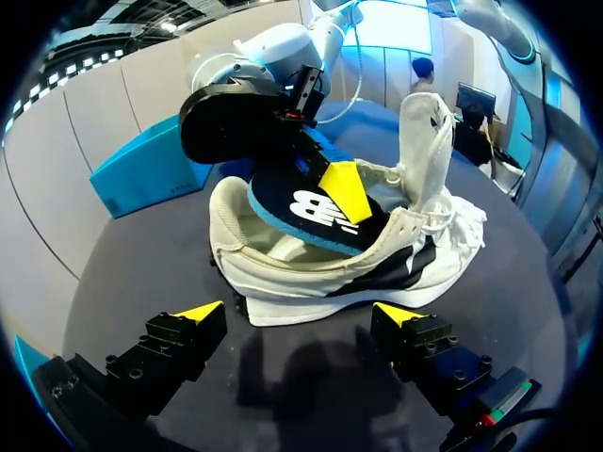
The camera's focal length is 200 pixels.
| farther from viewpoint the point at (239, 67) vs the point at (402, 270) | the point at (239, 67) |
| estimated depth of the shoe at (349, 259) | 115 mm |
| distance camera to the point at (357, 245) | 111 mm |
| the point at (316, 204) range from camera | 117 mm |
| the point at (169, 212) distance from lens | 326 mm |
